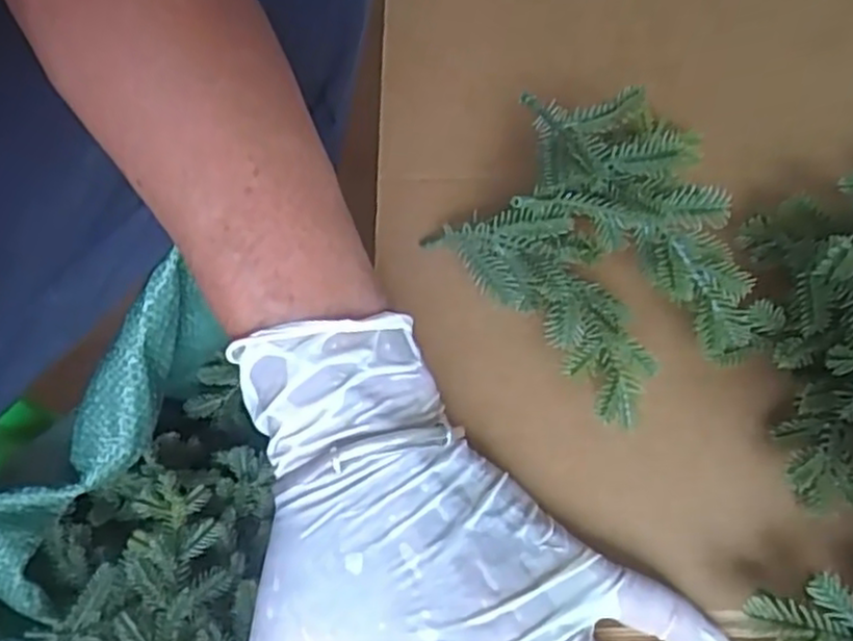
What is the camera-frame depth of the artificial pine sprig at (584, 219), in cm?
28.3
